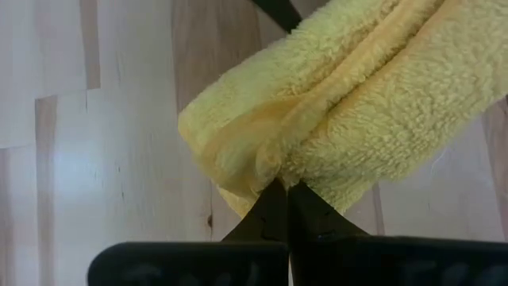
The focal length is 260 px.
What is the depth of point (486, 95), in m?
0.091
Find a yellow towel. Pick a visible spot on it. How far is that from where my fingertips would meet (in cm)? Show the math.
Where the fingertips would meet: at (279, 188), depth ≈ 10.9 cm
Yellow towel: at (337, 108), depth ≈ 9.9 cm
Ahead = object depth - fingertip depth = 9.9 - 10.9 = -1.0 cm
Right of the fingertips ≈ 2.1 cm
Down from the fingertips ≈ -3.2 cm
Straight-line distance = √(ahead² + right² + down²) = √((-1.0)² + 2.1² + (-3.2)²) = 4.0 cm
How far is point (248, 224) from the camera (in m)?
0.067
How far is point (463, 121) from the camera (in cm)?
9.4
